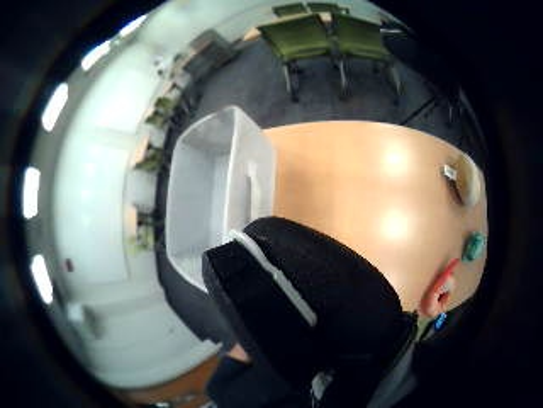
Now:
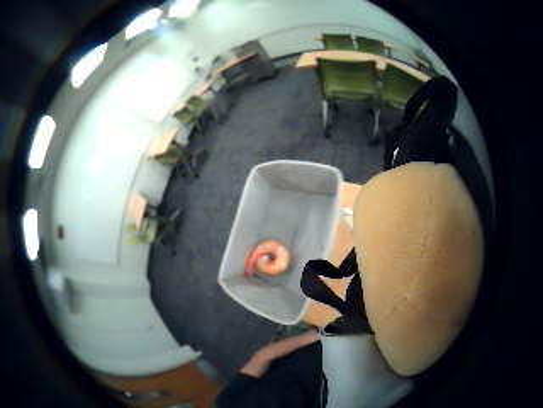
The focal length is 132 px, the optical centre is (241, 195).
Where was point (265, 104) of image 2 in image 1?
[230, 86]
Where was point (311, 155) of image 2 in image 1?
[283, 123]
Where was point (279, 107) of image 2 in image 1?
[244, 86]
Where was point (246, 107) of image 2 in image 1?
[214, 95]
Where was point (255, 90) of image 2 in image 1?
[219, 76]
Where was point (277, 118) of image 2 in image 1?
[243, 96]
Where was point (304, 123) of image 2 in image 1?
[270, 94]
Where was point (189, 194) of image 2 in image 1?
hidden
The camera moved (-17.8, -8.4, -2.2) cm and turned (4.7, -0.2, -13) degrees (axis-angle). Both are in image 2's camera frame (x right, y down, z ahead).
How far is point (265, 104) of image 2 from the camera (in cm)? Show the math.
Match in image 1: (230, 86)
Lens distortion: too large to triangulate
Estimated depth ≈ 184.3 cm
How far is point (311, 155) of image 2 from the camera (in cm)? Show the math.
Match in image 1: (283, 123)
Lens distortion: too large to triangulate
Estimated depth ≈ 120.5 cm
